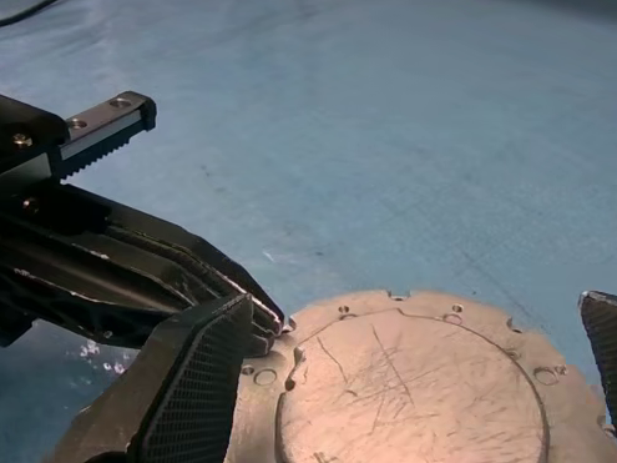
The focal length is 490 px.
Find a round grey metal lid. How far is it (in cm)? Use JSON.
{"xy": [411, 432], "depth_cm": 9.3}
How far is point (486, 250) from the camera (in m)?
0.23
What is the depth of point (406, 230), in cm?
24.4
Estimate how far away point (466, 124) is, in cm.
32.4
